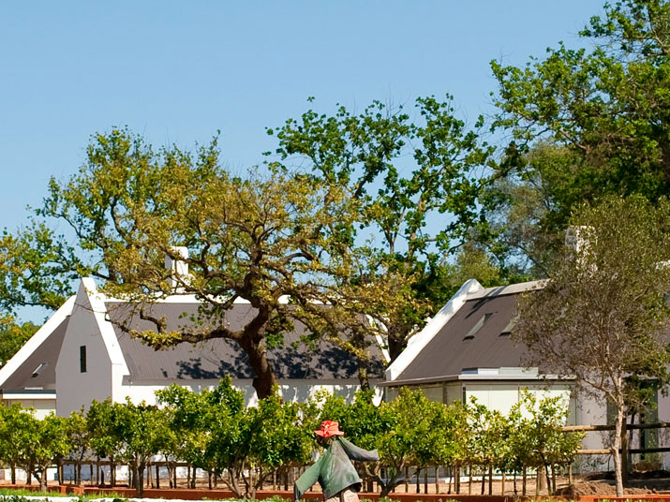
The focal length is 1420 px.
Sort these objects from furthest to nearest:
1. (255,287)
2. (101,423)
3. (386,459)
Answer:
(255,287), (101,423), (386,459)

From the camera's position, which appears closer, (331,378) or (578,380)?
(578,380)

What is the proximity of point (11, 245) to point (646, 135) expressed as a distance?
28.7 metres

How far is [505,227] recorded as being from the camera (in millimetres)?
76033

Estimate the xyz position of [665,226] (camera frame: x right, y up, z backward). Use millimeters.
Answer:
(8433, 631, -35932)

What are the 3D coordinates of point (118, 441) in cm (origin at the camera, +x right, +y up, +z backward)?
(-513, -451, -3394)

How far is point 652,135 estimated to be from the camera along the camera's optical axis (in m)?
42.1

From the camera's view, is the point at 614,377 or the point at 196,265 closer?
the point at 614,377

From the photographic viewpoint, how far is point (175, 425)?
107 ft

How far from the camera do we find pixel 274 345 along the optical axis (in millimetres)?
51123

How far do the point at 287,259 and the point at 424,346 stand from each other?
6.46m

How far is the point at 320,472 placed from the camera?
16193mm

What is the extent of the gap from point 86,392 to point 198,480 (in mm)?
15071

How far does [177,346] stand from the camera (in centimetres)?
5010

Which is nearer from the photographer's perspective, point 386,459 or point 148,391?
point 386,459

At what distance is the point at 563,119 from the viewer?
4377 cm

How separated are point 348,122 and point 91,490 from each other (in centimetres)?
2027

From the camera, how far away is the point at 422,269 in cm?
5053

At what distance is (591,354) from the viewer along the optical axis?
31.1 meters

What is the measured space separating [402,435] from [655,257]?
25.2ft

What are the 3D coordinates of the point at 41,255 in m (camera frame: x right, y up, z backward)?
(-11.46, -0.15, -55.68)

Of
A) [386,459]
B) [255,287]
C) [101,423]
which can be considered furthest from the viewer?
[255,287]

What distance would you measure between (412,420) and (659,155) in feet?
57.7
